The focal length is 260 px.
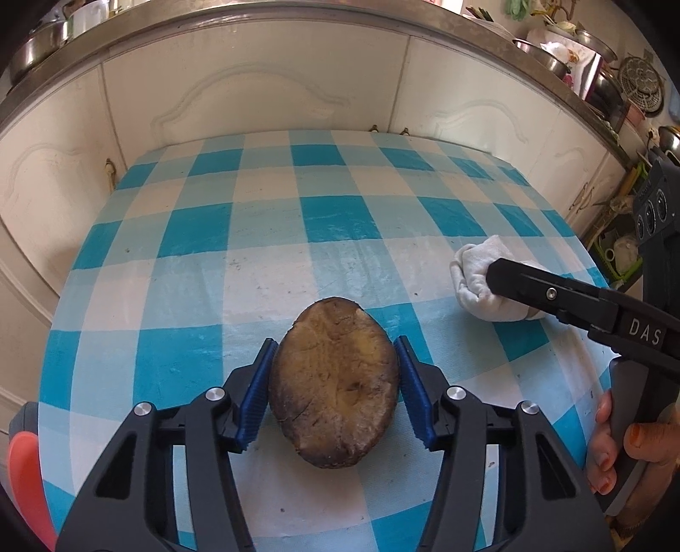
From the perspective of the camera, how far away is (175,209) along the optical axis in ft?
0.615

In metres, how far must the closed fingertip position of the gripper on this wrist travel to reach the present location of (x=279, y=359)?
0.035

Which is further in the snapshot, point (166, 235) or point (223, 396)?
point (166, 235)

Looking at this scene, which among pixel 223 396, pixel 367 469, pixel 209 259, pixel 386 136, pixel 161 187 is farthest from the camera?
pixel 386 136

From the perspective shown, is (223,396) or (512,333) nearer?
(223,396)

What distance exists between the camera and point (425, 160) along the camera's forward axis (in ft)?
0.974

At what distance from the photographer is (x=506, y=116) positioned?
33.2 centimetres

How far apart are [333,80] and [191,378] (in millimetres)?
349

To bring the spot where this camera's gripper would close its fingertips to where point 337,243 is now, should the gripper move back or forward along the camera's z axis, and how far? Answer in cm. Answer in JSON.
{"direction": "forward", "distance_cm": 5.1}

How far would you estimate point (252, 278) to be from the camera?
15.5 cm

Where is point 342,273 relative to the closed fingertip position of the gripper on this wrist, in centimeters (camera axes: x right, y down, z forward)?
(0.5, -3.8, 3.5)

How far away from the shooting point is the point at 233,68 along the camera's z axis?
218 millimetres

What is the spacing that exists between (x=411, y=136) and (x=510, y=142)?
0.774 feet

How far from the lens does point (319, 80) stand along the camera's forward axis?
0.857 feet

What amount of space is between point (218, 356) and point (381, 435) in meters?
0.088

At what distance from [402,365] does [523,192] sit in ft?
1.202

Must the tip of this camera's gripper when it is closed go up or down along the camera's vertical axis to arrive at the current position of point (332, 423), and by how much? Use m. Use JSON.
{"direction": "down", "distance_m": 0.019}

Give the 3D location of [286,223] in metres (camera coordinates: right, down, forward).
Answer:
(-0.037, -0.040, 0.189)

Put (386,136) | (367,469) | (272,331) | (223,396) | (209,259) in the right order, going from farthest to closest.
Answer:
1. (386,136)
2. (209,259)
3. (272,331)
4. (367,469)
5. (223,396)

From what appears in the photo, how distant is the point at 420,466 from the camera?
0.097 metres

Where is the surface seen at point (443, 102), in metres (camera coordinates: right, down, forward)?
(0.167, -0.270, 0.311)

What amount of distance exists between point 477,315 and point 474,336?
0.094ft

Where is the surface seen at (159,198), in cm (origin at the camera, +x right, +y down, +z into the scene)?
(-16.7, -7.4, 19.6)

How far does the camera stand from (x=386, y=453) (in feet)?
0.331

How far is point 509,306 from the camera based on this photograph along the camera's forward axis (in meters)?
0.118

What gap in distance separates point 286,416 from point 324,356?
30 millimetres
